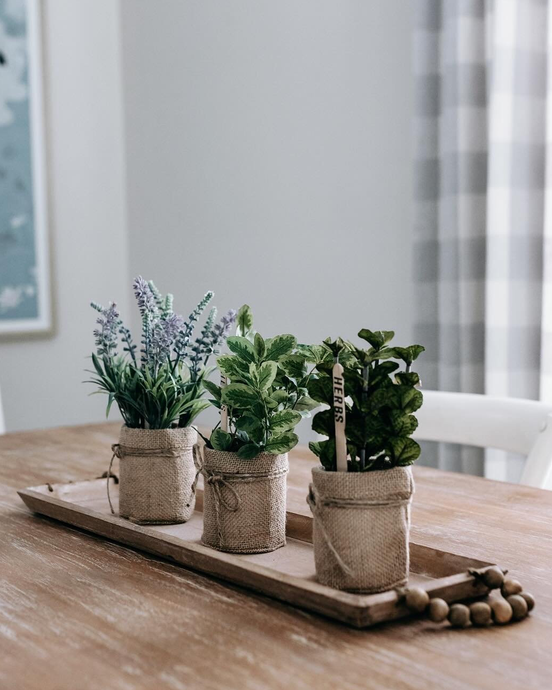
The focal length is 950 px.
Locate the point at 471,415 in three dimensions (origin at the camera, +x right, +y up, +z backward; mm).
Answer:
(304, -110, -1485)

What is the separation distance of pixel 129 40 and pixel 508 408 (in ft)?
7.51

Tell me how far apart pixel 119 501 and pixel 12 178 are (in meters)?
2.23

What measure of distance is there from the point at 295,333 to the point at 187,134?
80 centimetres

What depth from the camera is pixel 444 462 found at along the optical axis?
2.19 m

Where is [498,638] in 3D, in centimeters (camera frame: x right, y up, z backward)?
(16, -21, -68)

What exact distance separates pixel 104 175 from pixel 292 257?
2.93 ft

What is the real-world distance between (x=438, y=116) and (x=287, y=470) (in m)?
1.58

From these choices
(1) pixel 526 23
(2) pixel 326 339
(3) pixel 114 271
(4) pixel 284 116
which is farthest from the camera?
(3) pixel 114 271

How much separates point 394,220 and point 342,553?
1.80 metres

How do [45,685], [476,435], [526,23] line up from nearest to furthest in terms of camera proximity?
[45,685], [476,435], [526,23]

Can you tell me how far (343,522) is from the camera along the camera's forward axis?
735 millimetres

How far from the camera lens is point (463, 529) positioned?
3.25 ft

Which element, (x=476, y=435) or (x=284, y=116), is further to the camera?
(x=284, y=116)

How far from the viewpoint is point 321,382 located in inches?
30.1

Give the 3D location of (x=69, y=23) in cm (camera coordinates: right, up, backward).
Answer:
(-68, 106, -315)

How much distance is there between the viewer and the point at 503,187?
2.06 m

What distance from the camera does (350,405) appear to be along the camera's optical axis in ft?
2.52

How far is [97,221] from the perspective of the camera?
3.25m

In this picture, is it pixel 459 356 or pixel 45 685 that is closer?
pixel 45 685

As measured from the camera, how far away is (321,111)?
2.61m

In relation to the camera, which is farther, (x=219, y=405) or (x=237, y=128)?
(x=237, y=128)

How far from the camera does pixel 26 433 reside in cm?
176
